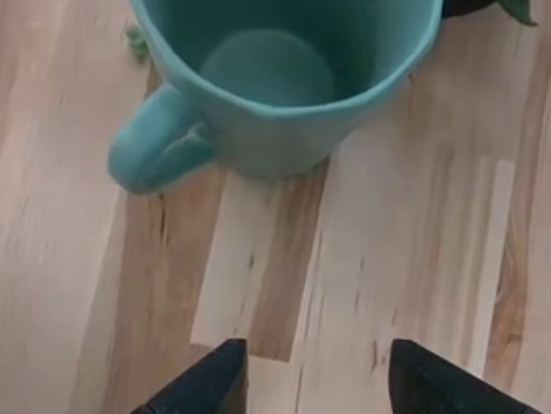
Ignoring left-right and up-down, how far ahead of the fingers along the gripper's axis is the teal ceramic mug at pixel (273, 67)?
0.157 meters

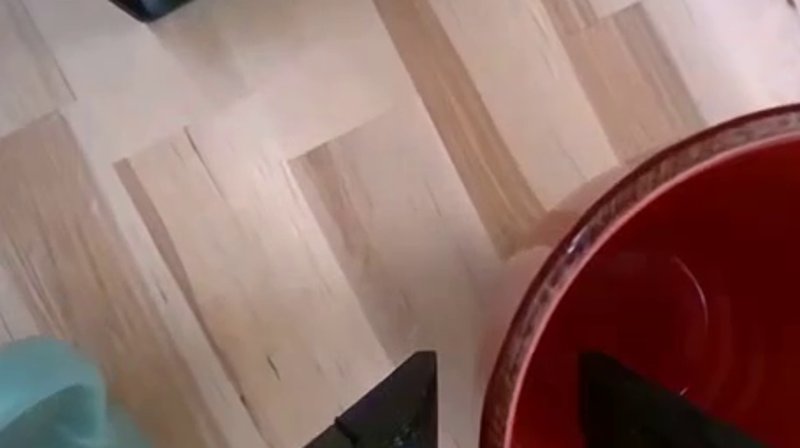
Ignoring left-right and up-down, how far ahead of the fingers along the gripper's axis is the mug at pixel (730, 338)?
0.043 meters

